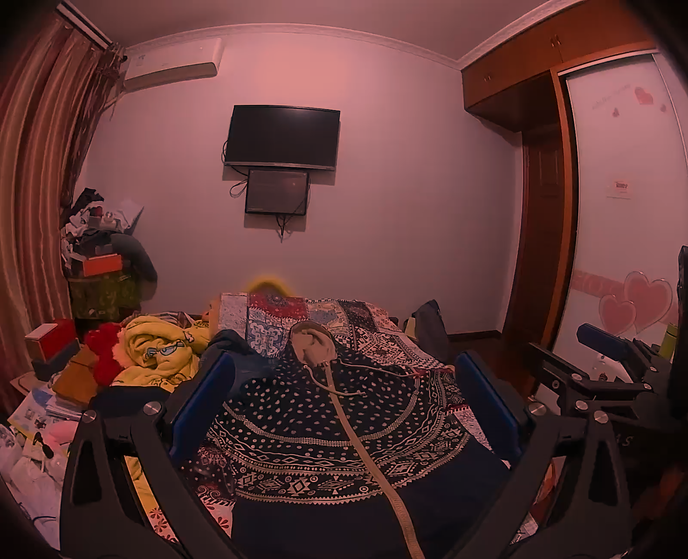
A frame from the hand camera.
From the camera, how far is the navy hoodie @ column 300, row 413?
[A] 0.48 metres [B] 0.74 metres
[A] 0.48 metres

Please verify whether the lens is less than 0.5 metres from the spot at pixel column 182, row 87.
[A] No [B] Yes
[A] No

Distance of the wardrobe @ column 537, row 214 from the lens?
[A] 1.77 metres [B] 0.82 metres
[A] 1.77 metres

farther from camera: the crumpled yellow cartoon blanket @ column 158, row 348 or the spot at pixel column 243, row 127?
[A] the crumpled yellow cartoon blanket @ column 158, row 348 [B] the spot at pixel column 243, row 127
[B] the spot at pixel column 243, row 127

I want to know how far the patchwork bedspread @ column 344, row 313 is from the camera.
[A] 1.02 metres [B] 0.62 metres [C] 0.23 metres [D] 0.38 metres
[A] 1.02 metres

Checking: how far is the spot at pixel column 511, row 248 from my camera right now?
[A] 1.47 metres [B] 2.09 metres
[B] 2.09 metres

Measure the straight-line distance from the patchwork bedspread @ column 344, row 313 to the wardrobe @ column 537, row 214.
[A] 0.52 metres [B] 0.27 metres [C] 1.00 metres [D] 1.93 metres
[D] 1.93 metres

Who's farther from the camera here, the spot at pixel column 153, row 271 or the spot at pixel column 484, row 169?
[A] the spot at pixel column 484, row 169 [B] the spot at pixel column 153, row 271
[A] the spot at pixel column 484, row 169

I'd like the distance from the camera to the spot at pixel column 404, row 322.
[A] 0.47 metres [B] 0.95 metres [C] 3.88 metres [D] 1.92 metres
[D] 1.92 metres

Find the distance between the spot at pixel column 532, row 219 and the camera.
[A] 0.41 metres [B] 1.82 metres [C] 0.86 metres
[B] 1.82 metres

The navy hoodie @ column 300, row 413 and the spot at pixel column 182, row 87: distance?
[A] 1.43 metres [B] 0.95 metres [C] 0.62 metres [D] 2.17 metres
[D] 2.17 metres

